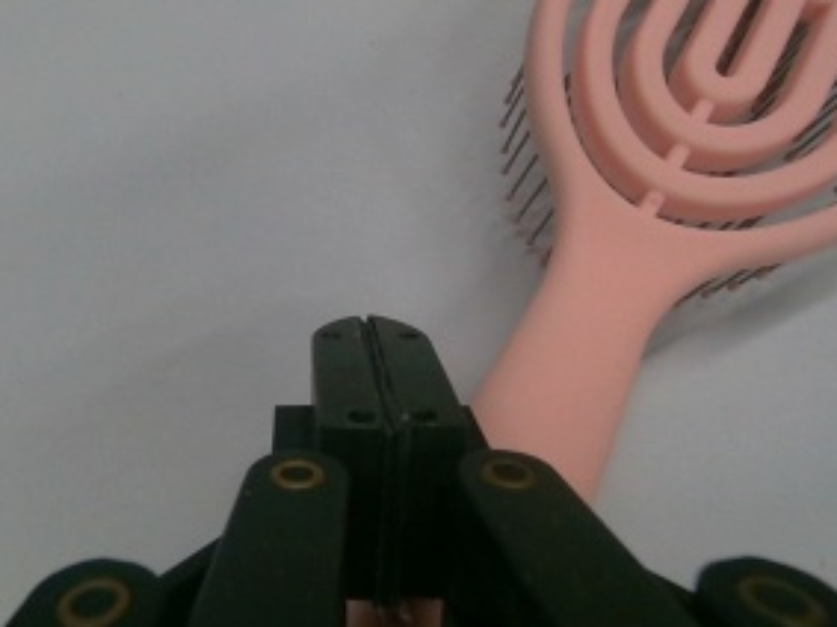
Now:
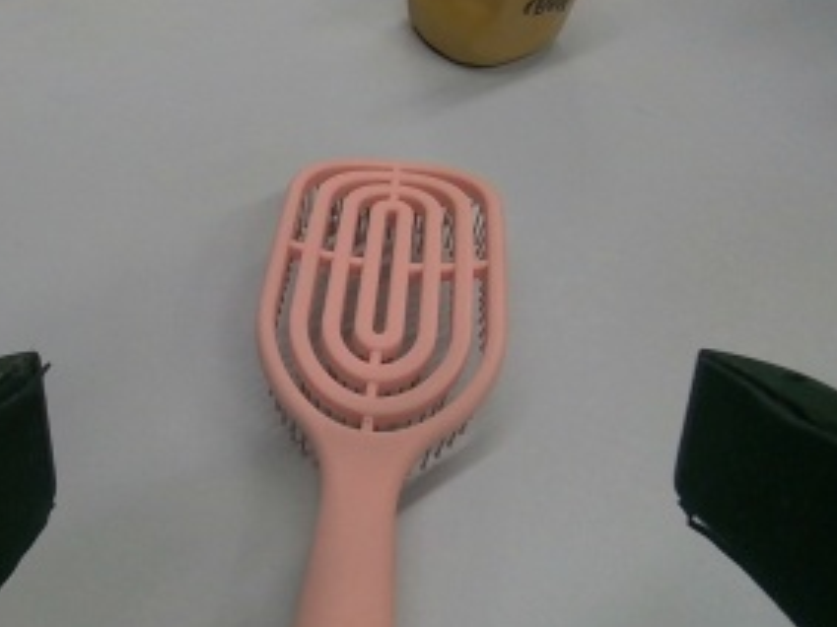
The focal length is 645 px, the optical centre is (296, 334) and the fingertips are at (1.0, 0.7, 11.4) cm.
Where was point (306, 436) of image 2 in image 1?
[549, 201]
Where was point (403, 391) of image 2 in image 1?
[730, 175]
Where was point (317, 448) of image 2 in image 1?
[563, 211]
